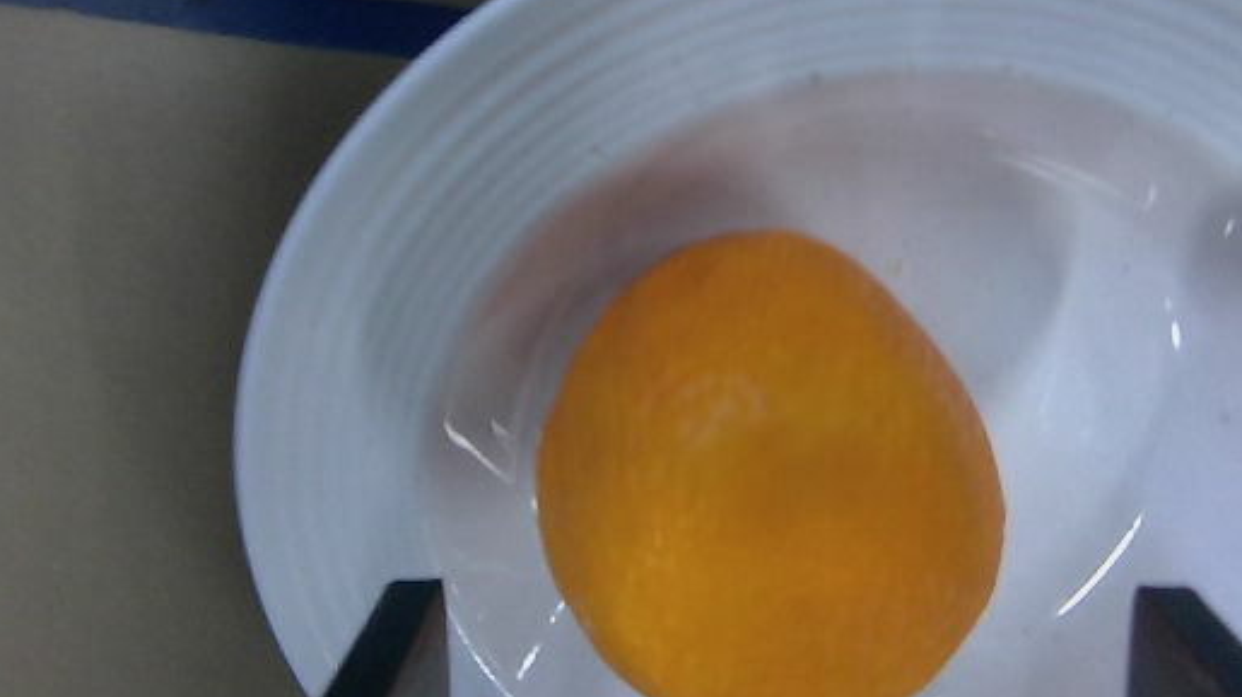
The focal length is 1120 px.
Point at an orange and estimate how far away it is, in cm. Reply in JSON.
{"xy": [770, 498], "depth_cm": 15.9}
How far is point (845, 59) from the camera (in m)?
0.172
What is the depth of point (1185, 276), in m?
0.201
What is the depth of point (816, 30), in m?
0.169
